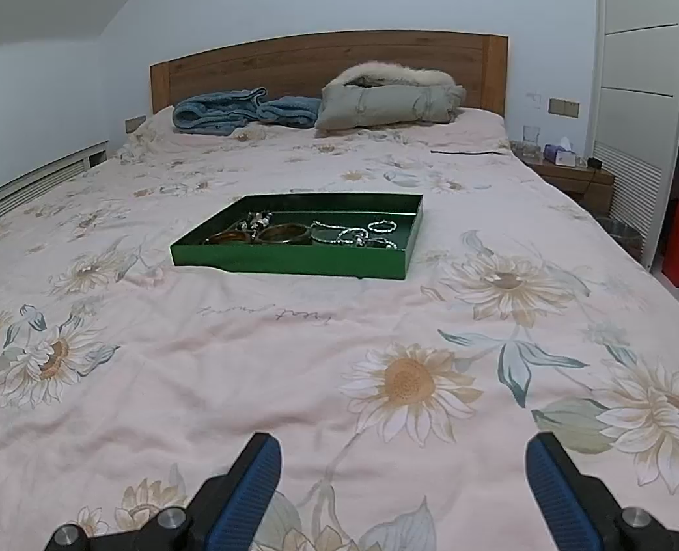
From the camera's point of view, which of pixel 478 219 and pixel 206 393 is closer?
pixel 206 393

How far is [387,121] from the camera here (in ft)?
4.585

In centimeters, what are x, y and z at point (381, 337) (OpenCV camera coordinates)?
(3.4, 5.0, 32.3)

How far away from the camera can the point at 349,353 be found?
12.15 inches

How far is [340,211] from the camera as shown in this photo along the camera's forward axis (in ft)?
2.061

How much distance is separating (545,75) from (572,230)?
1565 millimetres

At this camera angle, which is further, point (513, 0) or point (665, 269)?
point (513, 0)

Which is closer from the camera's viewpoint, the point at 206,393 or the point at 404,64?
the point at 206,393

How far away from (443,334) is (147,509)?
0.849ft

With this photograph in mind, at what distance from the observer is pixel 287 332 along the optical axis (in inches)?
13.45

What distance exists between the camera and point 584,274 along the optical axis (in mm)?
394

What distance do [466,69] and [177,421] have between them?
1881mm

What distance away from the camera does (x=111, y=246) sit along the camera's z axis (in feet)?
1.976

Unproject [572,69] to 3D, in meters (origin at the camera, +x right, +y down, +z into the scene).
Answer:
(1.090, -1.084, 1.557)

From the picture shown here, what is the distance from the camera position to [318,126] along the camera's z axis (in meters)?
1.443

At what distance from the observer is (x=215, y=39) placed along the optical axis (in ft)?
5.895

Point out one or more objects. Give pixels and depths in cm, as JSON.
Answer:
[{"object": "floral bedspread", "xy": [345, 346], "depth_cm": 31.7}]

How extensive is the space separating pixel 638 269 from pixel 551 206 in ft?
0.776
